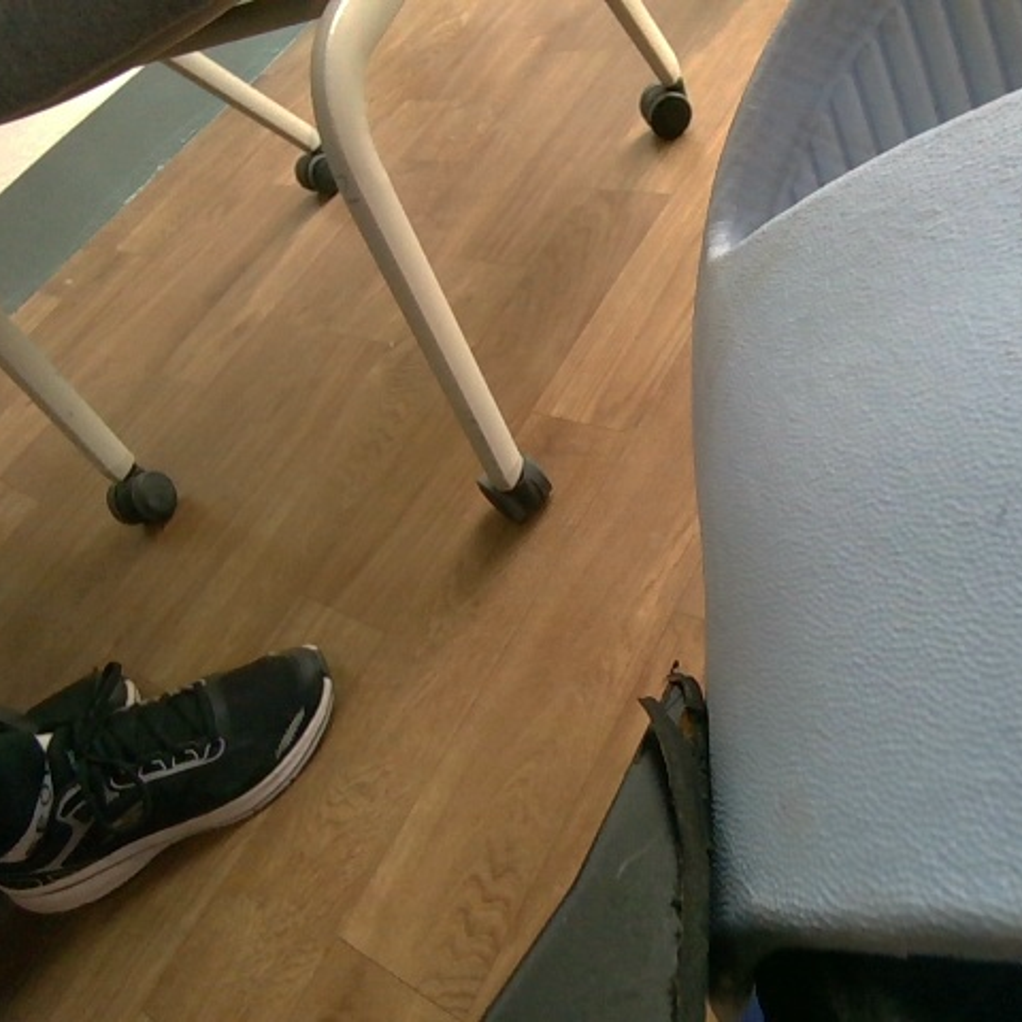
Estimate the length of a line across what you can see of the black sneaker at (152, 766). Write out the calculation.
Physical span ≈ 13.3 cm
Edge pixels: (103, 675), (189, 834)
Apparent span = √((189 − 103)² + (834 − 675)²) = 181 px
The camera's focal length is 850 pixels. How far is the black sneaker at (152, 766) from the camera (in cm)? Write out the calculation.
Depth = focal length × physical span / apparent span = 850 × 13.3 / 181 = 62.5 cm
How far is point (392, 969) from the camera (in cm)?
53.8
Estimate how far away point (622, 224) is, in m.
0.84
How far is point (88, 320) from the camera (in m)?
1.12
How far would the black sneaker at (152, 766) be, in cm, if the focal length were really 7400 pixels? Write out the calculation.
Depth = focal length × physical span / apparent span = 7400 × 13.3 / 181 = 543.8 cm
